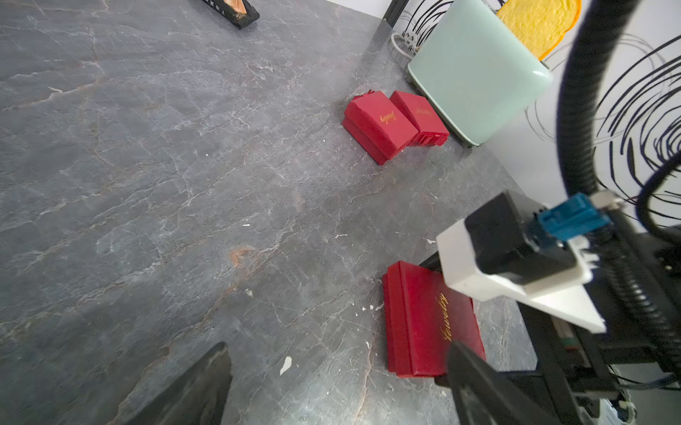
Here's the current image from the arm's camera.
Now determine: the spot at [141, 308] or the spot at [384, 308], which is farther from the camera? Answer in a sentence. Given the spot at [141, 308] and the spot at [384, 308], the farther one from the lens is the spot at [384, 308].
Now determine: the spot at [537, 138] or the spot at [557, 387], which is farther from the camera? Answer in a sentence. Given the spot at [537, 138] and the spot at [557, 387], the farther one from the lens is the spot at [537, 138].
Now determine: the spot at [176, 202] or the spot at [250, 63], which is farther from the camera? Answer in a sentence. Given the spot at [176, 202] and the spot at [250, 63], the farther one from the lens is the spot at [250, 63].
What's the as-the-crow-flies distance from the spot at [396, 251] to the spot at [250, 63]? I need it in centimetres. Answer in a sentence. Measured point to point, the spot at [396, 251] and the spot at [250, 63] are 28.3 cm apart.
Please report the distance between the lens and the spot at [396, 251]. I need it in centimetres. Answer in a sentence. Seen from the camera, the spot at [396, 251] lies at a depth of 27.1 cm.
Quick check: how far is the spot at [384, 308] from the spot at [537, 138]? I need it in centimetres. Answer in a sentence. distance from the spot at [384, 308] to the spot at [537, 138] is roughly 58.6 cm
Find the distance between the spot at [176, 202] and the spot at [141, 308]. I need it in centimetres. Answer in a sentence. The 3D distance between the spot at [176, 202] and the spot at [141, 308] comes to 7.2 cm.
